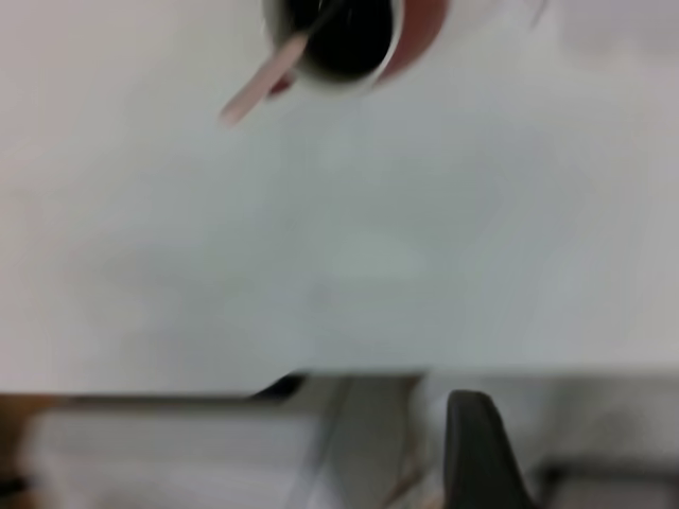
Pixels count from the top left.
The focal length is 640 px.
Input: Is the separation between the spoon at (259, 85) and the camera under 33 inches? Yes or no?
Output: Yes
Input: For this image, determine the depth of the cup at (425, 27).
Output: 15.6 inches
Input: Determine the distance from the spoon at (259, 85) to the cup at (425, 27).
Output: 4.5 inches
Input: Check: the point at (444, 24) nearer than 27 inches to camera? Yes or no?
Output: Yes
